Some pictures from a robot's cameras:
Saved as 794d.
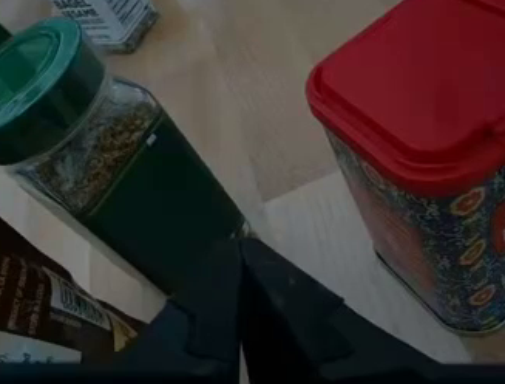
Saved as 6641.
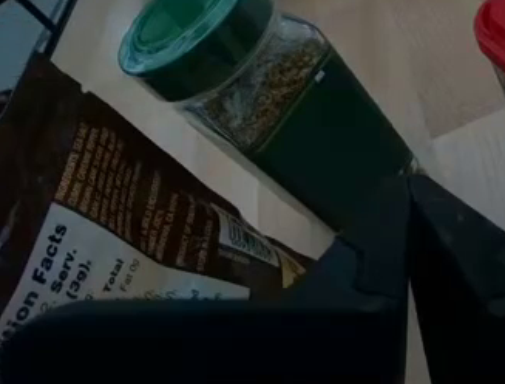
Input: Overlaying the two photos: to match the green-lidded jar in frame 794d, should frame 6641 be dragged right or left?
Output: left
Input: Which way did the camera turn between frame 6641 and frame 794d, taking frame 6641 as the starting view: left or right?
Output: right
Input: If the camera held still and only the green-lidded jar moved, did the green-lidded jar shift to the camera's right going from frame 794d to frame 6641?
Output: yes
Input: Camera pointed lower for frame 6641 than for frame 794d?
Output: yes
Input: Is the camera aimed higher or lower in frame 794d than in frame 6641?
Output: higher
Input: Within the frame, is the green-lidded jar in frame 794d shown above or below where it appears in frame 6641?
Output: below
